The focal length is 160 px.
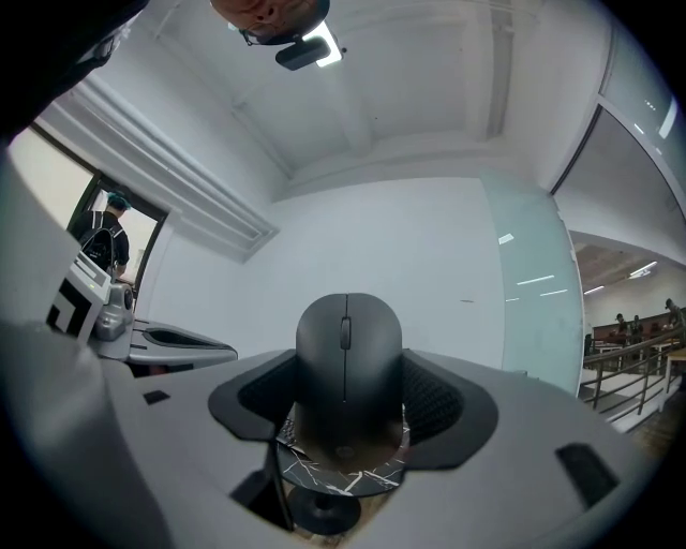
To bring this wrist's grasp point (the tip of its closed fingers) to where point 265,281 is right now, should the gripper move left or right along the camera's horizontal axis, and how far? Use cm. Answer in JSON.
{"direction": "left", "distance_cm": 83.1}

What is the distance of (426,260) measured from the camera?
106.8 centimetres

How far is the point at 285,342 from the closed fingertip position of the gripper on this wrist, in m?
1.395

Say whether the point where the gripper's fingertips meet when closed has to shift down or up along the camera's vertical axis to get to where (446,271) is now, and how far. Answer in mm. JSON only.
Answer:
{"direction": "up", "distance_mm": 54}

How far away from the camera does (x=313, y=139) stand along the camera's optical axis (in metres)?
1.874

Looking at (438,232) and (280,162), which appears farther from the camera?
(280,162)

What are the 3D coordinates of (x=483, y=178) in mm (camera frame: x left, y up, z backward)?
(-1224, 826, -1047)

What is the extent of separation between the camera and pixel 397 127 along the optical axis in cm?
160.1

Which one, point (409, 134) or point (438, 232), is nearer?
point (438, 232)

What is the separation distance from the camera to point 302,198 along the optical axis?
178.2cm

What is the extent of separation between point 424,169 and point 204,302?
2.785 meters

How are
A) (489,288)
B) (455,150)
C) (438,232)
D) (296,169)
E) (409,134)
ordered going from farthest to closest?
(296,169) → (409,134) → (455,150) → (438,232) → (489,288)

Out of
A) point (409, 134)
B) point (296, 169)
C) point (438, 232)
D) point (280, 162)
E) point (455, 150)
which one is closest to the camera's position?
point (438, 232)

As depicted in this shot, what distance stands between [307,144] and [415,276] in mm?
2298

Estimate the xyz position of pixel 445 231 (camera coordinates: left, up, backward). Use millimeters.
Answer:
(-741, 304, -1070)

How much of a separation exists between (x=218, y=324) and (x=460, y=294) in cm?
233.5

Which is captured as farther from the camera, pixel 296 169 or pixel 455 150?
pixel 296 169

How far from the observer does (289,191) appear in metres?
2.150

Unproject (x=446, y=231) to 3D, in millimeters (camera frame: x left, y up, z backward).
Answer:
(-749, 303, -1067)

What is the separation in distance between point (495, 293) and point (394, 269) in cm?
70.9

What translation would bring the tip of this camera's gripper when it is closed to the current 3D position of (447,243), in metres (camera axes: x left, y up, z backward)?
(-0.739, 0.254, -0.933)

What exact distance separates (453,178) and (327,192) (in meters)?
1.261

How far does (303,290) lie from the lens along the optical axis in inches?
54.21

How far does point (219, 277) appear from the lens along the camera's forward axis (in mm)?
1589

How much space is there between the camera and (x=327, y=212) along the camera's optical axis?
1554 millimetres

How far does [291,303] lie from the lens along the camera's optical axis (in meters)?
1.381

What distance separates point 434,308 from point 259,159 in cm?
266.1
